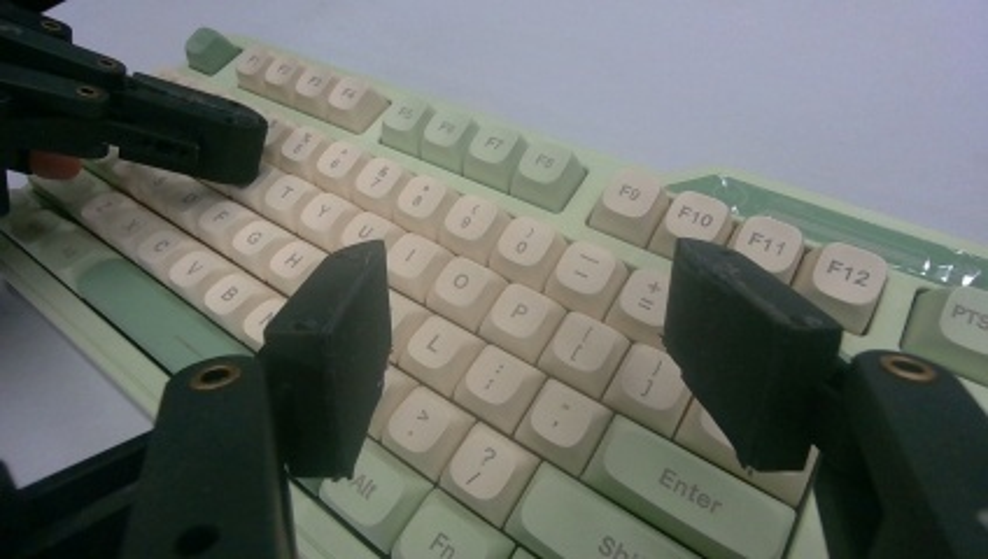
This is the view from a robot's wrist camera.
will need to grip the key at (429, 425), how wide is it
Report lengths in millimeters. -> About 17mm
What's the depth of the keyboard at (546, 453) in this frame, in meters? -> About 0.12m
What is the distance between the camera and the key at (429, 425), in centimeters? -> About 12cm
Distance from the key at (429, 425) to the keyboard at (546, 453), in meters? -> About 0.03m
